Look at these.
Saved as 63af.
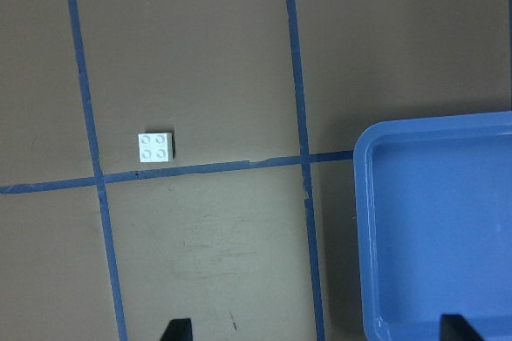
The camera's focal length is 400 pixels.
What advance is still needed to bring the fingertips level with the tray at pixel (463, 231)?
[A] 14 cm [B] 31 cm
[B]
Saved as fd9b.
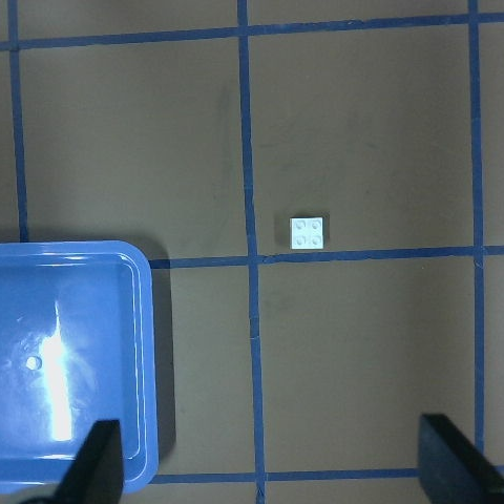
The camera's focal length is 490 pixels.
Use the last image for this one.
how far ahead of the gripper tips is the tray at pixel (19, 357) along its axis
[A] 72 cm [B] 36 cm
[B]
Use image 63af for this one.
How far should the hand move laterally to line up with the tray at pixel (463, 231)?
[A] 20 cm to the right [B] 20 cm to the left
[A]
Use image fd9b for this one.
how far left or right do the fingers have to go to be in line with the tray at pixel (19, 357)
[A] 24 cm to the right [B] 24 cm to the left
[B]
